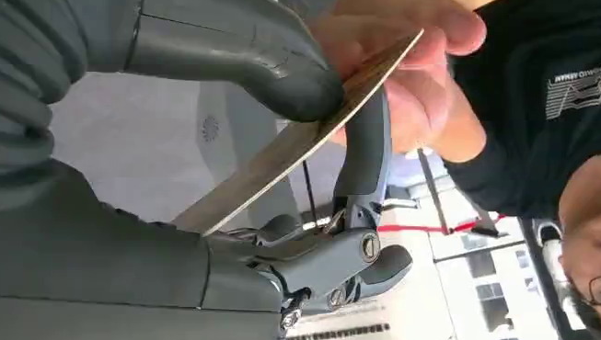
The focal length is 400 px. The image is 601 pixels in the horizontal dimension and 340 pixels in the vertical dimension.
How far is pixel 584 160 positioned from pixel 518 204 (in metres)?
0.130

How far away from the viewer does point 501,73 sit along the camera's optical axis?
682 mm

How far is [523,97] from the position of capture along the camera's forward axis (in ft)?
2.195

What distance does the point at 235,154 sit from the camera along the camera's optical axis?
123.6 centimetres

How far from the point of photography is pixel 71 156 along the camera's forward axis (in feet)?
9.143

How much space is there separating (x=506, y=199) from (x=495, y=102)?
0.578 feet

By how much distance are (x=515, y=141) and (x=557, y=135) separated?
2.62 inches

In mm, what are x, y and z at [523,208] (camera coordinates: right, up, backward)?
(402, -69, -695)

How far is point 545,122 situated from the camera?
25.71 inches

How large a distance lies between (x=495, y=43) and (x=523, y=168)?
234mm

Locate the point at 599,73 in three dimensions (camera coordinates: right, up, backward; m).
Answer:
(0.517, 0.166, -0.645)

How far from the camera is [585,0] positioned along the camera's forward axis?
644mm

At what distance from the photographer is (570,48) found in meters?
0.651

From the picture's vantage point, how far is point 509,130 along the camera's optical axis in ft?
2.214

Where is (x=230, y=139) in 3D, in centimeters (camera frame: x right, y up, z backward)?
(-21.5, 9.7, -125.7)

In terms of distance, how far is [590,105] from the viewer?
63.9 centimetres
